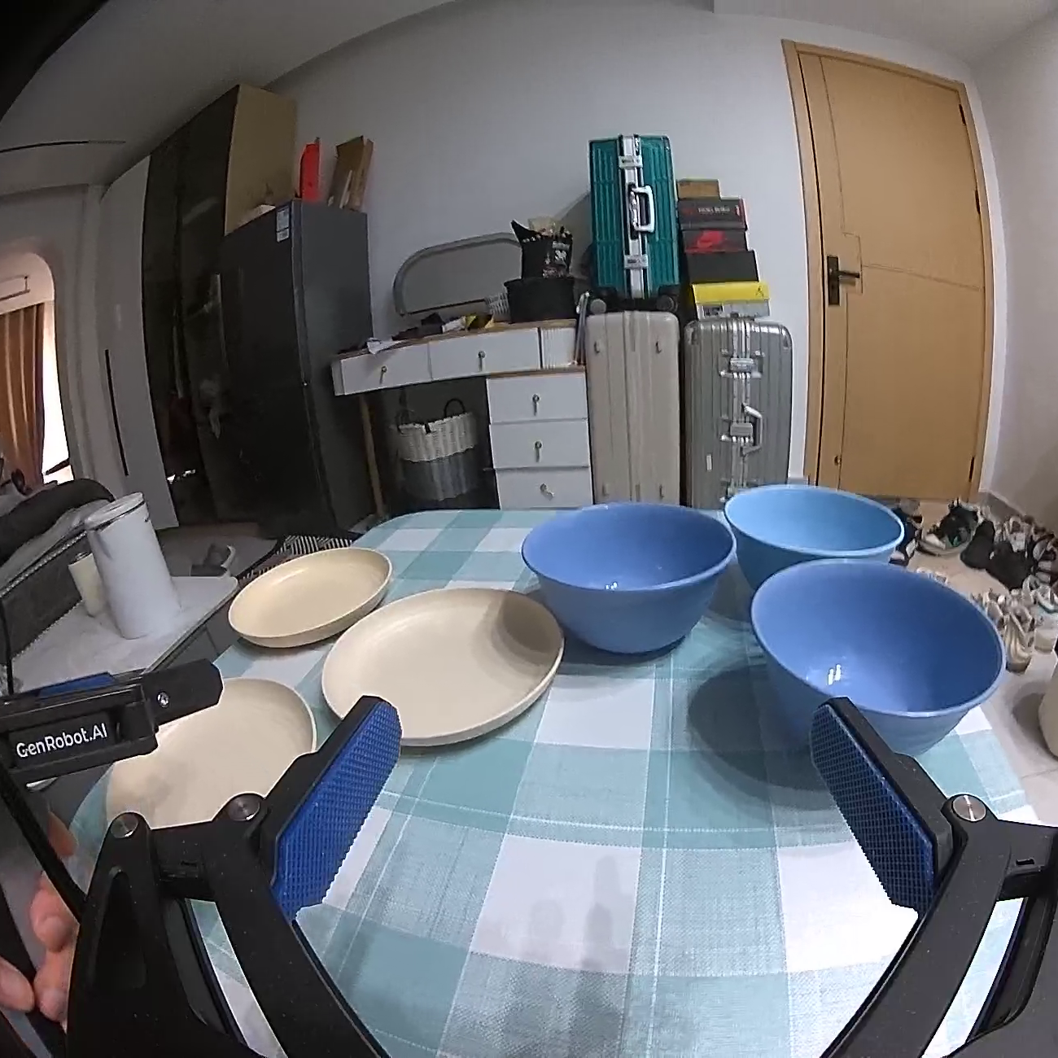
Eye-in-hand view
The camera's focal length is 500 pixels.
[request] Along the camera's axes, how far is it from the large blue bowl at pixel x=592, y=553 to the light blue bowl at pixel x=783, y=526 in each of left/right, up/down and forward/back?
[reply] right: 192 millimetres, up: 27 millimetres, forward: 30 millimetres
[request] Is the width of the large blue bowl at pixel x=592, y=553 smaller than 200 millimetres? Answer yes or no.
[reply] yes
